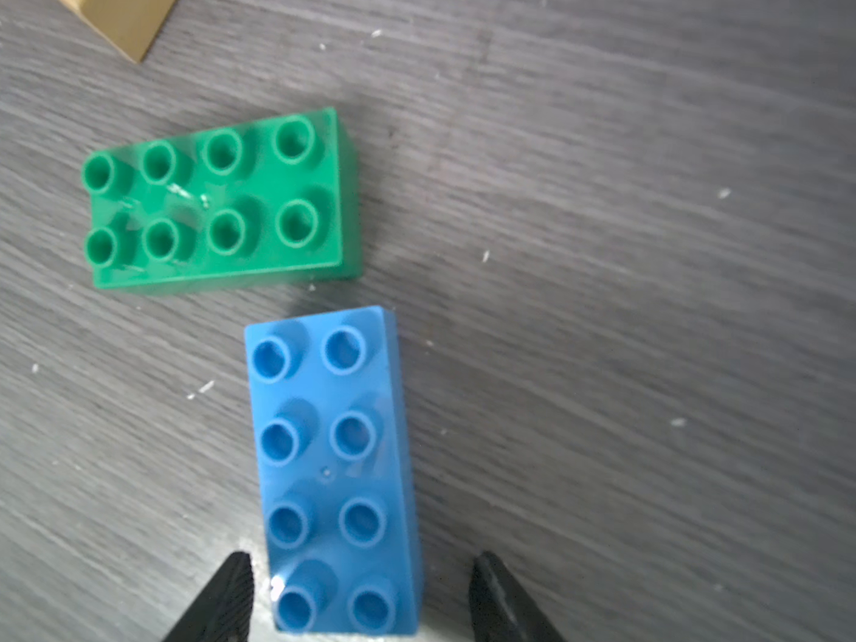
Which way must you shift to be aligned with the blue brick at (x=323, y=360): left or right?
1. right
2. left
2. left
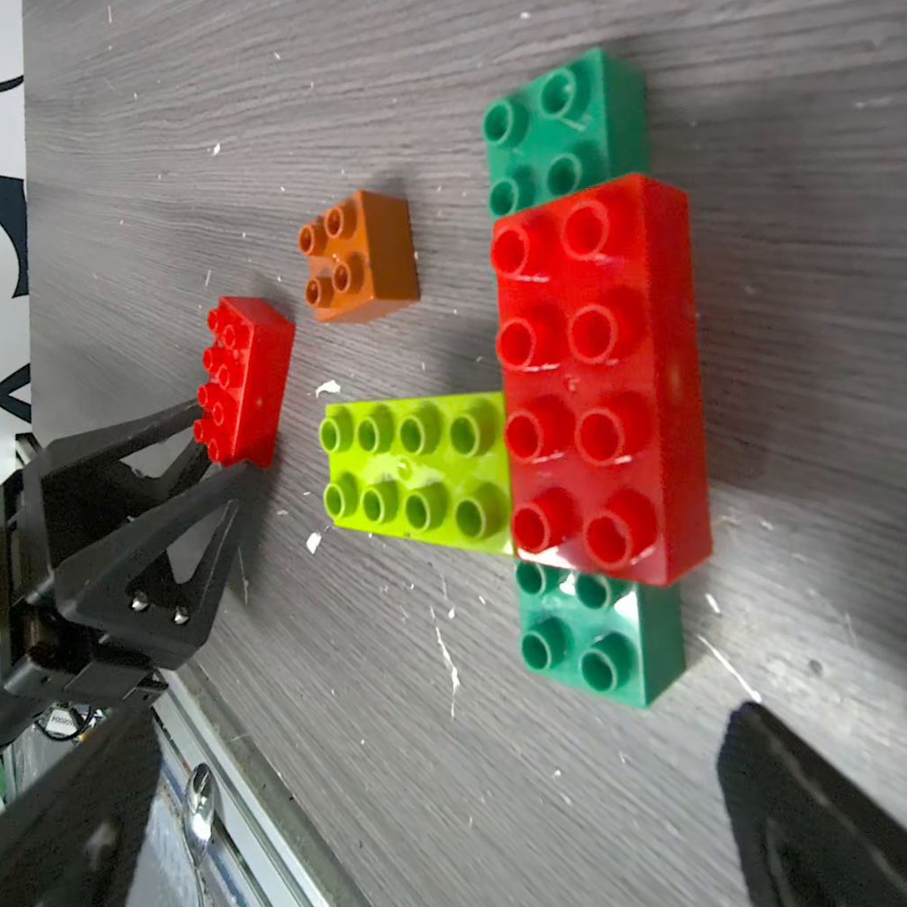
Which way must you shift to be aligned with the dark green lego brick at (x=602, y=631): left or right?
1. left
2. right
2. right
